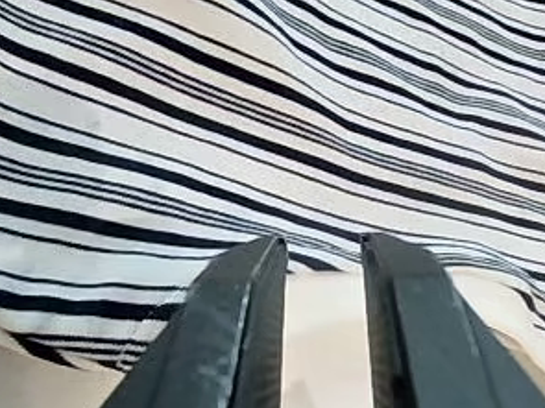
The depth of point x=159, y=113 is 6 in.
Point x=26, y=148 and point x=435, y=384 are 4 in apart.
Point x=26, y=148 lies at roughly 5 in from the camera.
